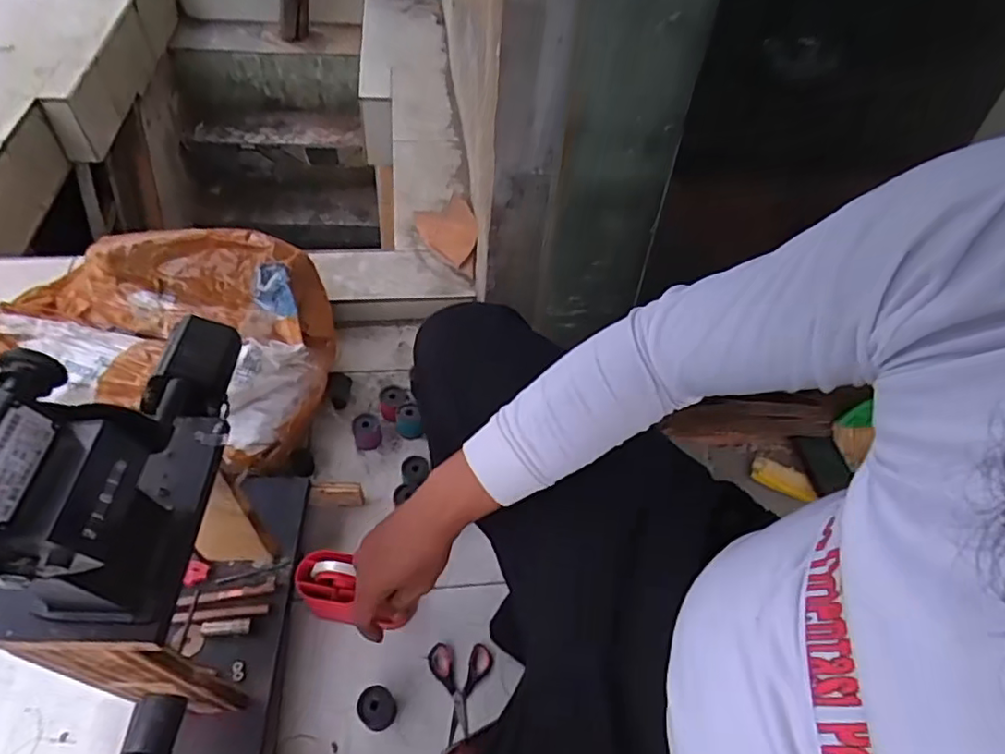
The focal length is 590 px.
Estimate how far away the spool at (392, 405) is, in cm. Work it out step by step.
Edge pixels: (394, 384), (394, 422)
True size ≈ 6.4 cm
Apparent size = 422 - 384 = 38 px
Distance from the camera = focal length × true size / apparent size = 590 × 6.4 / 38 = 99.4 cm
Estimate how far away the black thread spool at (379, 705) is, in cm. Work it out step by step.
Edge pixels: (376, 684), (376, 731)
True size ≈ 5.8 cm
Apparent size = 731 - 684 = 47 px
Distance from the camera = focal length × true size / apparent size = 590 × 5.8 / 47 = 72.8 cm
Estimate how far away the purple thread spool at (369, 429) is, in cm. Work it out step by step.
Edge pixels: (366, 412), (366, 451)
True size ≈ 6.3 cm
Apparent size = 451 - 412 = 39 px
Distance from the camera = focal length × true size / apparent size = 590 × 6.3 / 39 = 95.3 cm
